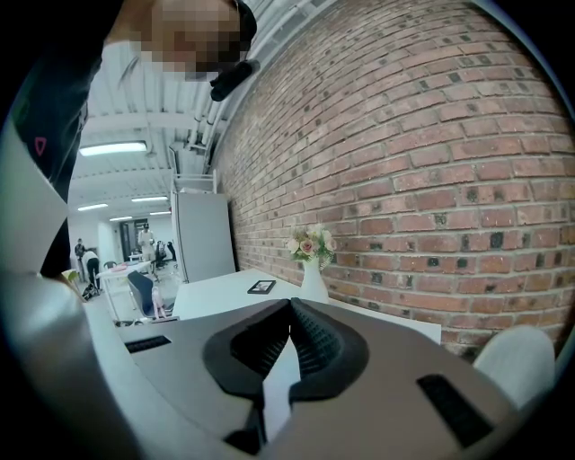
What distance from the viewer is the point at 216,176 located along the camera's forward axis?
2.074 meters

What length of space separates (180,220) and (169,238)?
4.248 meters

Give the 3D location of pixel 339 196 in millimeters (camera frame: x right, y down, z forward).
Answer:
(192, -133, 496)

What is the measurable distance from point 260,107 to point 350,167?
0.998 meters

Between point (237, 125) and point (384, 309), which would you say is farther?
point (237, 125)

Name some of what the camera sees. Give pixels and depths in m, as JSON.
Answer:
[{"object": "vase", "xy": [313, 278], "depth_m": 0.448}]

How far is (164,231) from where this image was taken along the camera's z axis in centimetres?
376.8

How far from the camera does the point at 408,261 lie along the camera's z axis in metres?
0.330

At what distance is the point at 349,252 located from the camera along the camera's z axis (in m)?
0.487

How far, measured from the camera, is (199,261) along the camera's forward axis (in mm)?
1202

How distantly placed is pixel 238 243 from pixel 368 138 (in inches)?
56.62

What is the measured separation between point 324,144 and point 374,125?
0.214 m

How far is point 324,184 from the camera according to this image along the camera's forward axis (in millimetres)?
540

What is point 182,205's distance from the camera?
1.123 m

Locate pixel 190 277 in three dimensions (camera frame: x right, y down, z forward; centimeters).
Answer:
(-97.1, 45.4, 112.5)

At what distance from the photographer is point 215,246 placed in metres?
1.318

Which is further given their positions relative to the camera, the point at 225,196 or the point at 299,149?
the point at 225,196

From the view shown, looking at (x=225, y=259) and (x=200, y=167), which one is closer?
(x=225, y=259)
